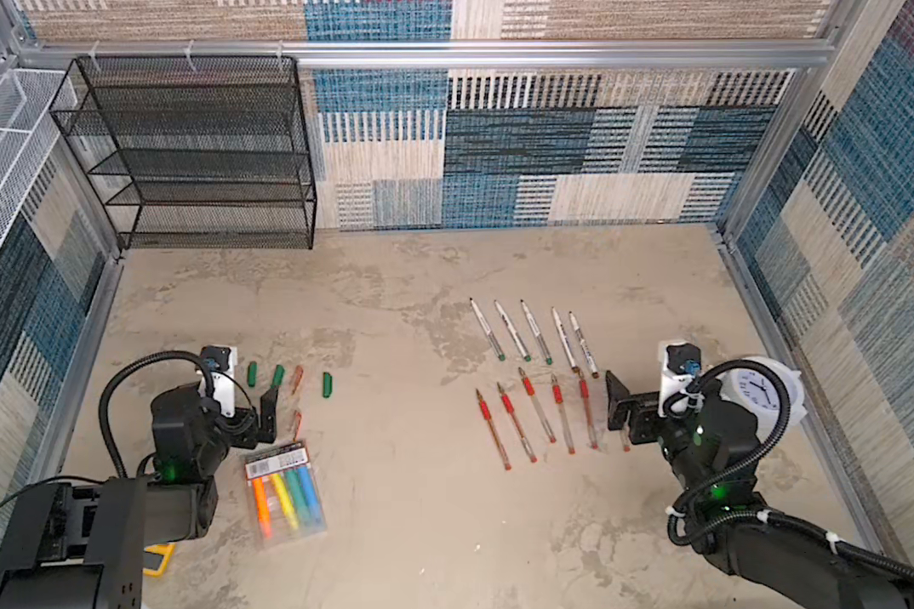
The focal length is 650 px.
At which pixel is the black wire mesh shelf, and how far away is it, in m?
(224, 137), 1.103 m
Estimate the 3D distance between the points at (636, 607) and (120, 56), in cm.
102.6
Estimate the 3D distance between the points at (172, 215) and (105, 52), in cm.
34.4
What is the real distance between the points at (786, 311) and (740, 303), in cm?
7.2
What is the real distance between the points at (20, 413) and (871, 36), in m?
1.329
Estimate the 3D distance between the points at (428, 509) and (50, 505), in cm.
52.1
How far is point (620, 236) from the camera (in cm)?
122.2
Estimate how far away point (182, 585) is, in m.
0.838
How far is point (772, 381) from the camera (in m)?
0.667
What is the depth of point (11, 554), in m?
0.469
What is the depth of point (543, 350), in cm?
104.9
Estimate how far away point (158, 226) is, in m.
1.234
